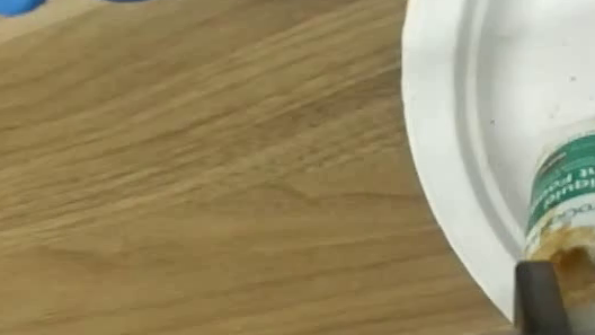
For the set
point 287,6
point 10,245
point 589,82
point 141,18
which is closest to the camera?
point 589,82

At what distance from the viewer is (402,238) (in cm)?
29.6

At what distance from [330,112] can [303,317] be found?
0.285 ft

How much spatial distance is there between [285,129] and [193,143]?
0.119 ft

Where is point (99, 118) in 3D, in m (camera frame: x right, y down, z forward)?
(-0.069, -0.017, 0.318)

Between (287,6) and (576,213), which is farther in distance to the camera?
(287,6)

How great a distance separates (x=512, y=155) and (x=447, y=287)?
6.2cm

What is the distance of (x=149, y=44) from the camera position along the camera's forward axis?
300 millimetres

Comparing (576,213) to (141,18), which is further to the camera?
(141,18)

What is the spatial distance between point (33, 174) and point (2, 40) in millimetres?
51

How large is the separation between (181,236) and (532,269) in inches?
7.66

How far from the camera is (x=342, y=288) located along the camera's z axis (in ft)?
1.03

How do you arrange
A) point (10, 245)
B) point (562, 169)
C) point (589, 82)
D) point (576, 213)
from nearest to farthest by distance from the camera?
point (576, 213), point (562, 169), point (589, 82), point (10, 245)

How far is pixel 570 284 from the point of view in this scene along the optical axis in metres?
0.17

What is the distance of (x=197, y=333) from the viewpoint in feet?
1.13

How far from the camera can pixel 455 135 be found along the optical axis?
0.25 m

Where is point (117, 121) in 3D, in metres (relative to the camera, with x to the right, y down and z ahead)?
(-0.062, -0.016, 0.316)

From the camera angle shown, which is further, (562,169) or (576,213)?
(562,169)

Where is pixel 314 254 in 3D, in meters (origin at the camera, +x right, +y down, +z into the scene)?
(0.007, 0.032, 0.311)

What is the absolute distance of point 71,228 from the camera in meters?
0.34

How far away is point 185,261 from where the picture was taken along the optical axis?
332 millimetres

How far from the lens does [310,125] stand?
290 mm

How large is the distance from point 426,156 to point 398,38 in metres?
0.04
